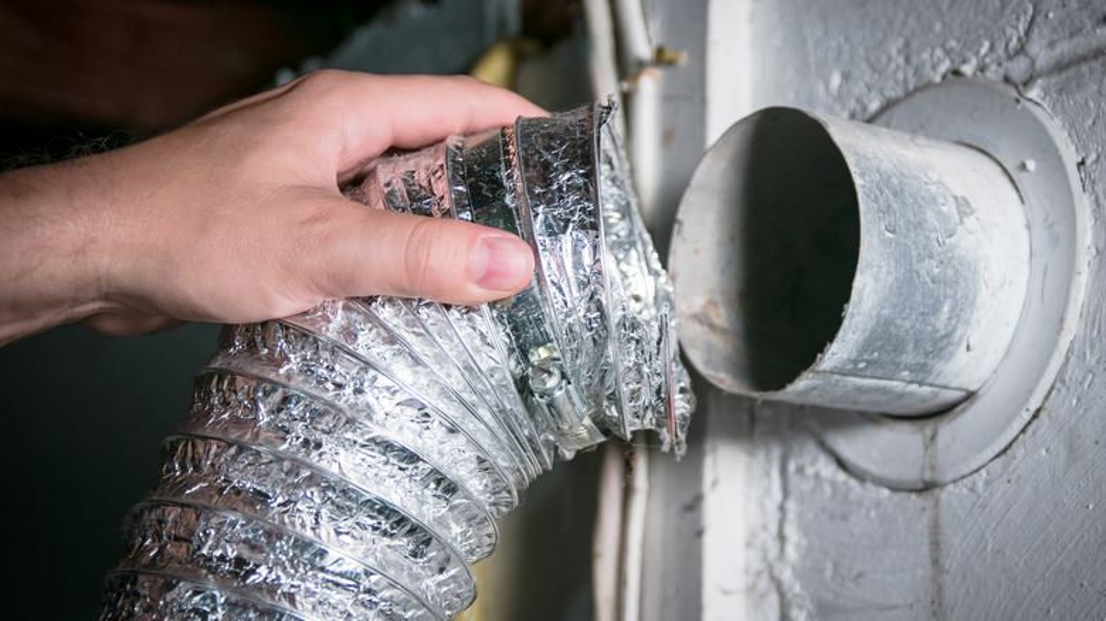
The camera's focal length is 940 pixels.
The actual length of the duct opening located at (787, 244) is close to 0.11m.
